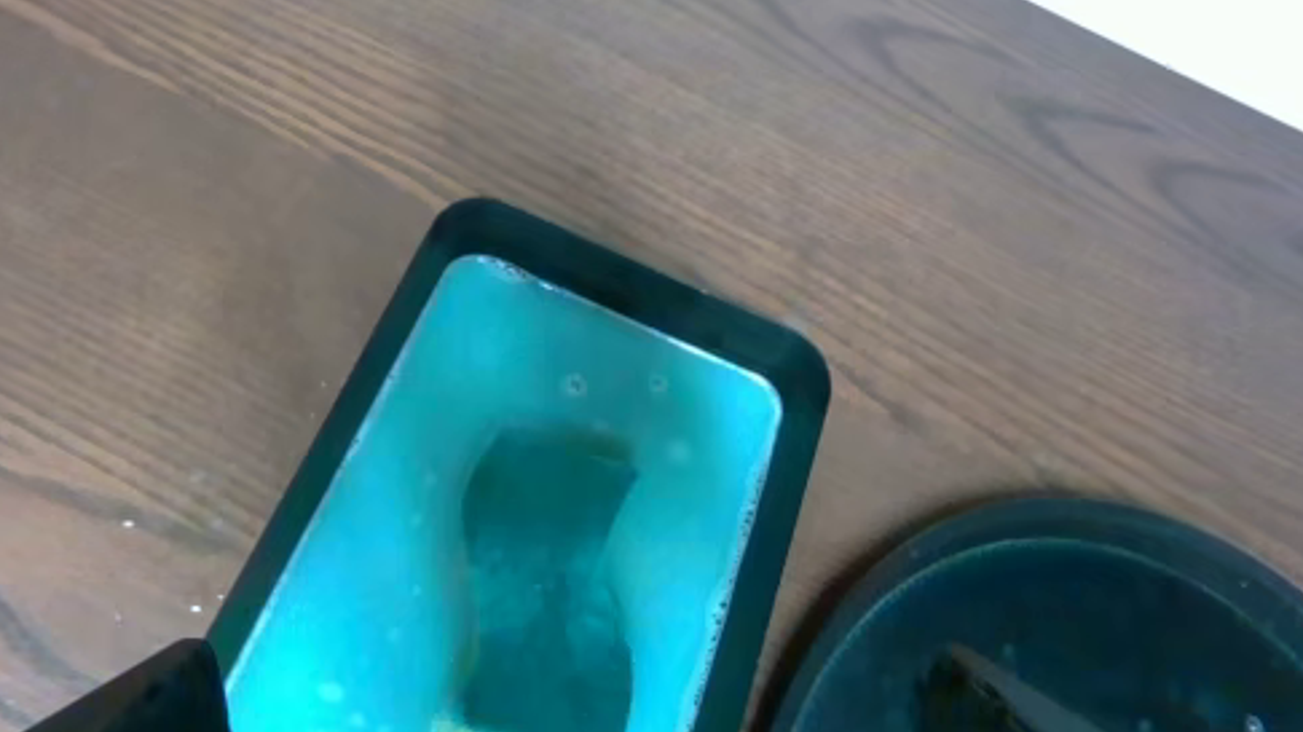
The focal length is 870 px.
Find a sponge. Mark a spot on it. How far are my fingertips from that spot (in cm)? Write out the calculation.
Where the fingertips would meet: pixel (563, 690), depth ≈ 9.5 cm
Sponge: pixel (545, 588), depth ≈ 33.0 cm
Ahead = object depth - fingertip depth = 33.0 - 9.5 = 23.5 cm
Right of the fingertips ≈ -0.9 cm
Down from the fingertips ≈ 4.4 cm
Straight-line distance = √(ahead² + right² + down²) = √(23.5² + (-0.9)² + 4.4²) = 23.9 cm
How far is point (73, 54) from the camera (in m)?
0.413
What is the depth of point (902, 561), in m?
0.387
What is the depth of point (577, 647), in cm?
32.5
